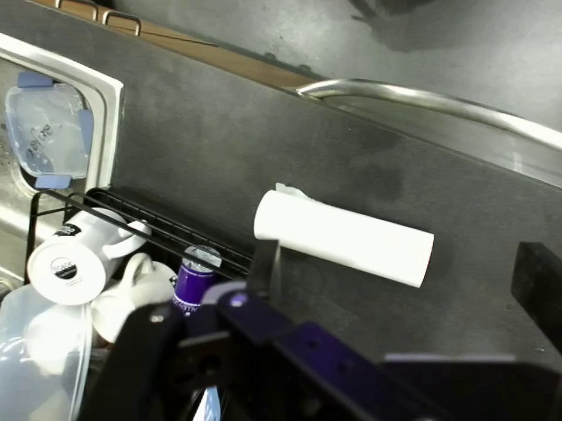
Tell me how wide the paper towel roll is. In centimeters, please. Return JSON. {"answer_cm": 6.4}
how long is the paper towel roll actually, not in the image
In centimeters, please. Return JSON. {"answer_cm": 20.7}
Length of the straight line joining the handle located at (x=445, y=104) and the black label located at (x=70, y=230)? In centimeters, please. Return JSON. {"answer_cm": 49.6}
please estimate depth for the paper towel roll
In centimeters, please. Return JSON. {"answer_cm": 51.0}
